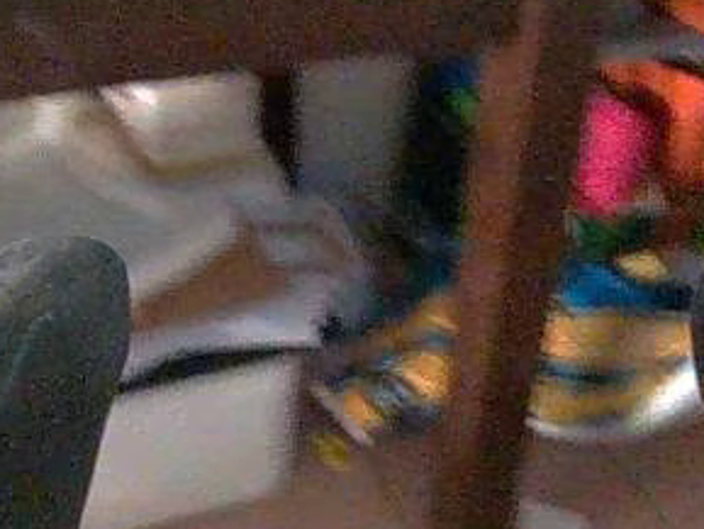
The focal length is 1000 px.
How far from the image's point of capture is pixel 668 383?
3.116 feet

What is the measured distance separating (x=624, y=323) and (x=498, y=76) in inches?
15.15

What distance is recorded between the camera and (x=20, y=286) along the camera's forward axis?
81 millimetres

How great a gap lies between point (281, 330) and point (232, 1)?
497mm

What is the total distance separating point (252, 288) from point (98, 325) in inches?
35.86

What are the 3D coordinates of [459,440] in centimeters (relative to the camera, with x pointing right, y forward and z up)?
(9.5, 89.9, -15.8)

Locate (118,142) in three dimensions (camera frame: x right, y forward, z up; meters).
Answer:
(-0.266, 1.111, 0.138)

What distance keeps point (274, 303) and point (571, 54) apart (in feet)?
1.436

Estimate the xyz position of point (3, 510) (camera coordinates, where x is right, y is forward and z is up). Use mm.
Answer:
(-25, 69, -17)

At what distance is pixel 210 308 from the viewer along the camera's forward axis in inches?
38.35

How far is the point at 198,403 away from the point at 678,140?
0.618 m

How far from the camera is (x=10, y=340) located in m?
0.074

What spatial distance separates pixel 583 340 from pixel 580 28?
0.432m

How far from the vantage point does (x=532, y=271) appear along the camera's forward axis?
2.532 feet

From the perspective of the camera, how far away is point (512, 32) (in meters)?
0.633

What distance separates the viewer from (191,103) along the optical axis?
106.8cm

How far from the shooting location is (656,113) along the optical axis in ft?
3.791

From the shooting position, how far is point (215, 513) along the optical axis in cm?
109.3
